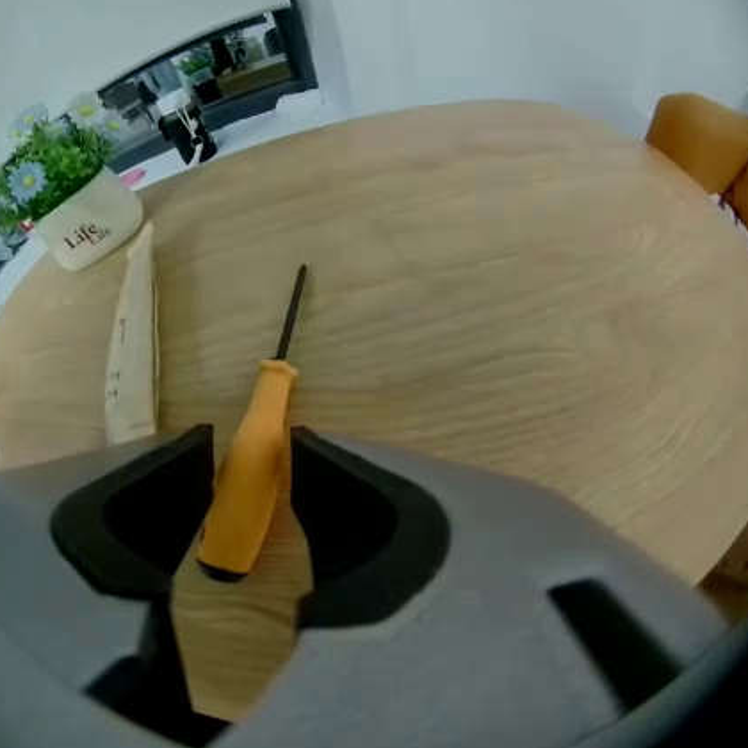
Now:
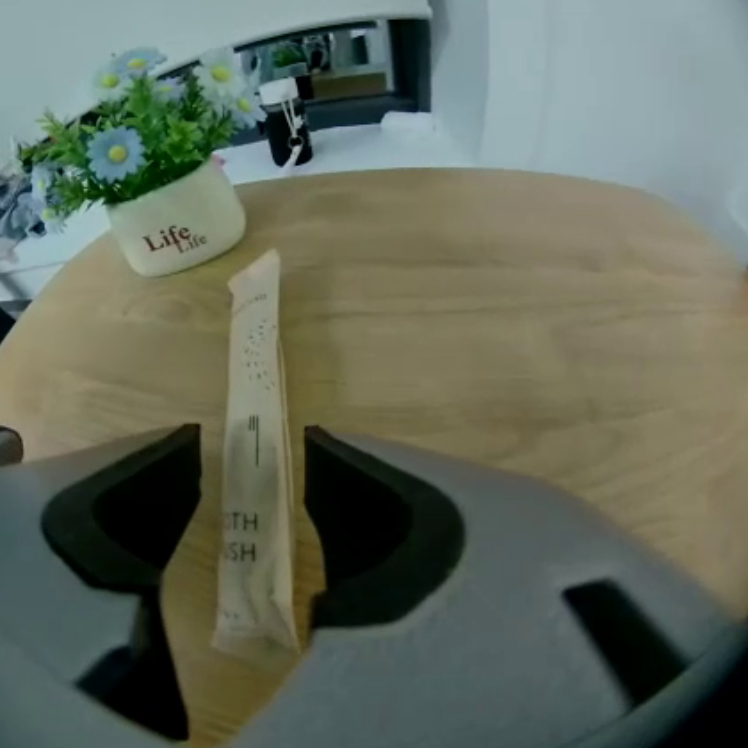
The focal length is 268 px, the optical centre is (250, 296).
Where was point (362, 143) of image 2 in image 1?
[259, 128]
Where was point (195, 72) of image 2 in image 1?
[69, 114]
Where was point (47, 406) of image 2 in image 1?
[12, 383]
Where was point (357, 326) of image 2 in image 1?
[210, 259]
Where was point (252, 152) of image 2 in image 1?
[166, 159]
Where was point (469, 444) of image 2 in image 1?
[286, 314]
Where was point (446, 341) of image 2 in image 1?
[273, 251]
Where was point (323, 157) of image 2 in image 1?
[224, 148]
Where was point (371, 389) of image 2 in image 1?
[215, 295]
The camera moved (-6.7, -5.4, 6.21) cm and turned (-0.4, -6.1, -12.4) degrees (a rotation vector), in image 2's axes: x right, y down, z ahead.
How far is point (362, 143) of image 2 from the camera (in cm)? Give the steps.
Same point in image 1: (259, 128)
Lens distortion: too large to triangulate
Depth ≈ 48.7 cm
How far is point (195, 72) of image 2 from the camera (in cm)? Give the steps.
Same point in image 1: (69, 114)
Lens distortion: too large to triangulate
Depth ≈ 13.3 cm
